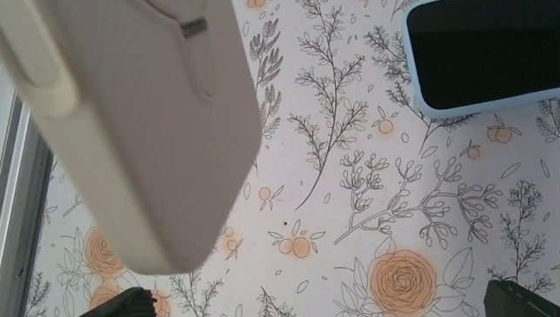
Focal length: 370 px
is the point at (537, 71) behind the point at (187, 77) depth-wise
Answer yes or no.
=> yes
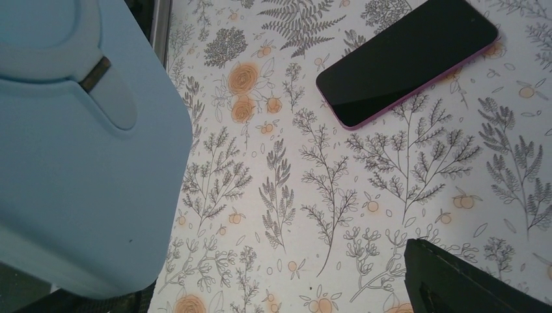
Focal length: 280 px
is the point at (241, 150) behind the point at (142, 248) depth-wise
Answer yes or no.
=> yes
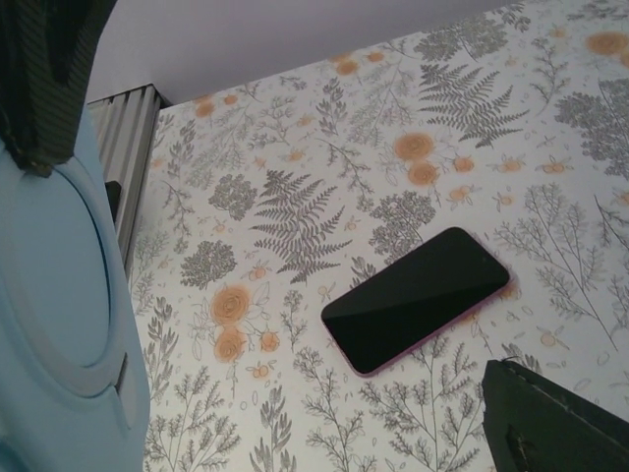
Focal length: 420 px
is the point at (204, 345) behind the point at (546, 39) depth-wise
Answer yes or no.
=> no
